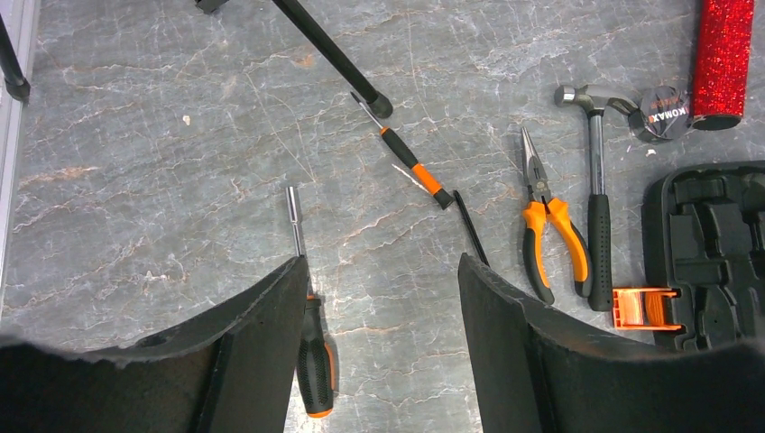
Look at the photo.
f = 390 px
Q1. Turn the photo upside down with a half-turn. Is the short screwdriver near (391, 139) then to the right or left of the pliers near (546, 207)? Return JSON.
A1. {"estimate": "right"}

Q2. To avoid crossing, the arm entering from the image's right edge should take which object, the hammer near (594, 96) or the short screwdriver near (391, 139)? Return JSON.
A2. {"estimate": "the hammer"}

Q3. Calling sorted(objects, key=lambda o: o.y) on pixel coordinates with y pointing down, which is first, the pliers near (546, 207) or the short screwdriver near (391, 139)? Return JSON.
A3. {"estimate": "the short screwdriver"}

